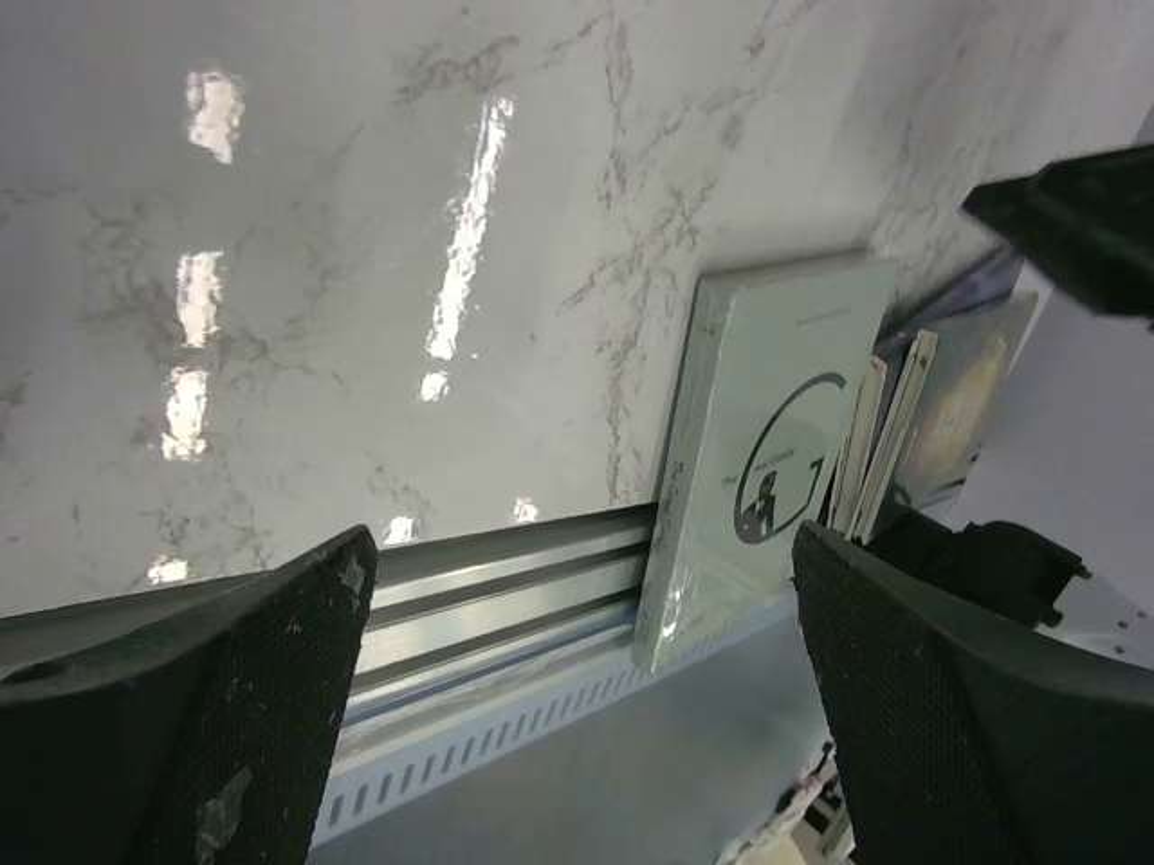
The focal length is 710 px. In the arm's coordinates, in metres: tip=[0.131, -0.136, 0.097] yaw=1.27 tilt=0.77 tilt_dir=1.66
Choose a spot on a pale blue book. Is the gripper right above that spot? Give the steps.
Pale blue book: pixel (783, 337)
Going straight down, the gripper lands at: (369, 363)
Gap right in the image ≈ 0.187 m
Gap up in the image ≈ -0.050 m (as if seen from straight overhead; perspective puts the point's pixel above the landing spot)
Image right, in the arm's axes = (cos(yaw), sin(yaw)) = (cos(1.27), sin(1.27)) = (0.296, 0.955)
Image up, in the arm's axes = (-sin(yaw), cos(yaw)) = (-0.955, 0.296)
Move = gap right × image right + gap up × image up = 0.187 × (0.296, 0.955) + (-0.050) × (-0.955, 0.296) = (0.103, 0.164) m
Target = tip + move = (0.131, -0.136) + (0.103, 0.164) = (0.234, 0.028) m
Distance to move = √(0.103² + 0.164²) = 0.194 m
Lined up (within 0.02 m)? 0.194 ≥ 0.02, so no
